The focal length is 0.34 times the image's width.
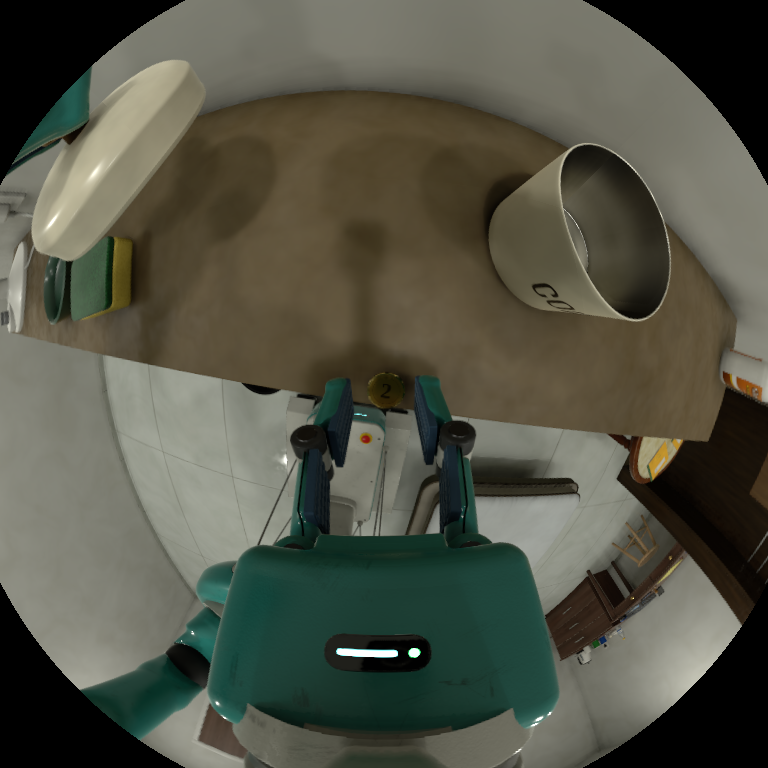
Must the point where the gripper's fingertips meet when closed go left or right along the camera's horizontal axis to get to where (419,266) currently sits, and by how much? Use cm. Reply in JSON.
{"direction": "right", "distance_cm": 2.2}

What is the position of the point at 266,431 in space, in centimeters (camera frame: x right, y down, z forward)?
(-58.2, 23.5, 118.6)

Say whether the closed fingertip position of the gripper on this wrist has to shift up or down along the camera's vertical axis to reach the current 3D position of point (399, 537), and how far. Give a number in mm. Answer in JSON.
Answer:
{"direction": "down", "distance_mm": 24}

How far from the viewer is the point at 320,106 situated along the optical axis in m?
0.108

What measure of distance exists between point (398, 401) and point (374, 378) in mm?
22

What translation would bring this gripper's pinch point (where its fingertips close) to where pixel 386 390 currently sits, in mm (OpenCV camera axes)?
(2, -9, 32)

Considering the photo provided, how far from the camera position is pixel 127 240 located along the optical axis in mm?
123

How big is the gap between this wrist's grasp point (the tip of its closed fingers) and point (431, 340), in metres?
0.057

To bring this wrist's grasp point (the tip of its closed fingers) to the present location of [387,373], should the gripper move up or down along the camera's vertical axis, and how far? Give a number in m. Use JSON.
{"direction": "up", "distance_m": 0.020}

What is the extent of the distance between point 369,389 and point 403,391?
2.2 centimetres

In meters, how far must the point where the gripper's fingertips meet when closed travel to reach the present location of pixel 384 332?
0.051

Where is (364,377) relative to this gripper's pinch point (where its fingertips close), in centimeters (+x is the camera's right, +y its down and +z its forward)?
(-1.2, -1.8, 3.2)

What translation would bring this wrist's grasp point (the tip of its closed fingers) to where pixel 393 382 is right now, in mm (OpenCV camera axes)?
(6, -15, 31)

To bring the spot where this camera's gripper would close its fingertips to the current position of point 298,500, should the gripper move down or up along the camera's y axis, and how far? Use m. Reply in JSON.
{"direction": "down", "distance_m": 0.024}

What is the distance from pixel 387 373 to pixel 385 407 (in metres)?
0.023

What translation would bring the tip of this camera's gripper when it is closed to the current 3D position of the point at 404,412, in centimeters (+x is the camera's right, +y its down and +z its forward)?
(8.6, 10.5, 94.5)

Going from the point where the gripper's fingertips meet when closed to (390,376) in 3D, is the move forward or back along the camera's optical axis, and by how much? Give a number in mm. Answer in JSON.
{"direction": "forward", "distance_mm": 29}

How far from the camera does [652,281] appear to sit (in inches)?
3.12

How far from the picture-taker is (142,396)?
114.7cm

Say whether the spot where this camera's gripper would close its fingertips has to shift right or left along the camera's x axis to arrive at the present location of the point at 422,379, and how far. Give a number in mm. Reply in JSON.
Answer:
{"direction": "right", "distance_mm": 20}
